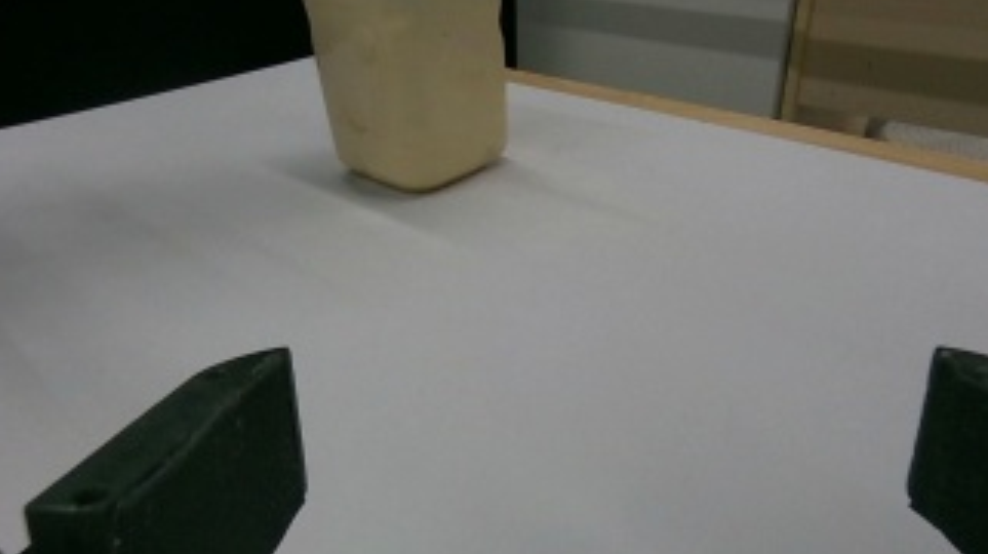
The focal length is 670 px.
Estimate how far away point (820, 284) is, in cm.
27.7
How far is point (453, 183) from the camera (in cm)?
37.9
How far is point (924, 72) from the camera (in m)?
1.283
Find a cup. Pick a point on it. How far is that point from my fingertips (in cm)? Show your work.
Where the fingertips would meet: at (599, 370), depth ≈ 11.2 cm
Cup: at (401, 16), depth ≈ 30.9 cm
Forward = object depth − fingertip depth = 30.9 − 11.2 = 19.7 cm
Right of the fingertips ≈ -7.6 cm
Down from the fingertips ≈ -15.3 cm
Straight-line distance = √(forward² + right² + down²) = √(19.7² + (-7.6)² + (-15.3)²) = 26.1 cm
